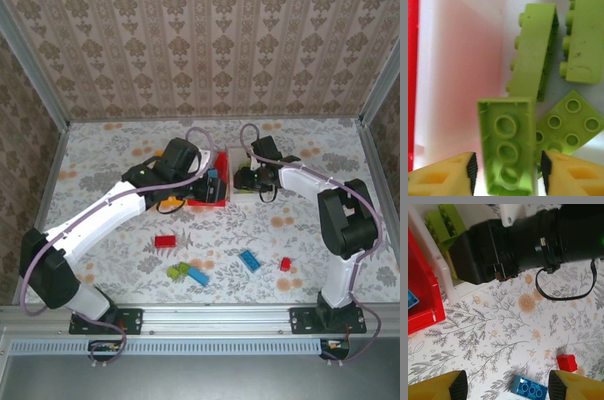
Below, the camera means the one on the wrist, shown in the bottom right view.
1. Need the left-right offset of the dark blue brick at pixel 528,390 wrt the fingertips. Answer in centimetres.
3.9 cm right
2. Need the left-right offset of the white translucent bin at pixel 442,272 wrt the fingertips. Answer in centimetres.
8.2 cm left
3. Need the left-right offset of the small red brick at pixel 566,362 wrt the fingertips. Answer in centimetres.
12.2 cm right
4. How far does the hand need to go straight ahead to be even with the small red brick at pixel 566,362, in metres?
0.207 m
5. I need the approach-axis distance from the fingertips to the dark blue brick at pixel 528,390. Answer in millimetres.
152 mm
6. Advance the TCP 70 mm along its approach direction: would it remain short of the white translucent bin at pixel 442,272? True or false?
True
